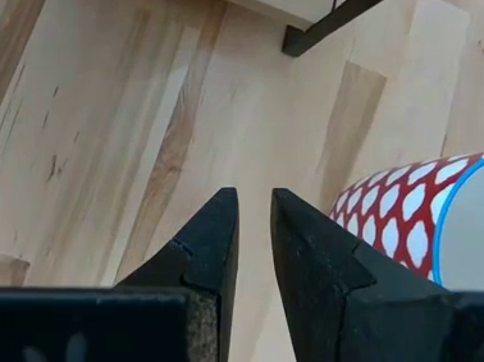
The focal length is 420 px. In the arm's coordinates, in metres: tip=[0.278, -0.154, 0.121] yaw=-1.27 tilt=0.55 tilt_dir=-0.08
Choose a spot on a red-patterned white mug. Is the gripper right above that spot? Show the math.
Red-patterned white mug: pixel (475, 220)
Spot straight below the gripper: (188, 204)
Error right in the picture ≈ 0.136 m
Error up in the picture ≈ -0.009 m
Picture right, in the arm's axes = (cos(yaw), sin(yaw)) = (cos(-1.27), sin(-1.27)) = (0.296, -0.955)
Picture up, in the arm's axes = (-sin(yaw), cos(yaw)) = (0.955, 0.296)
Move = error right · picture right + error up · picture up = 0.136 · (0.296, -0.955) + (-0.009) · (0.955, 0.296) = (0.032, -0.133) m
New position = tip + move = (0.278, -0.154) + (0.032, -0.133) = (0.310, -0.287) m
Length of the move = √(0.032² + (-0.133)²) = 0.137 m
Lined up (within 0.02 m)? 0.137 ≥ 0.02, so no
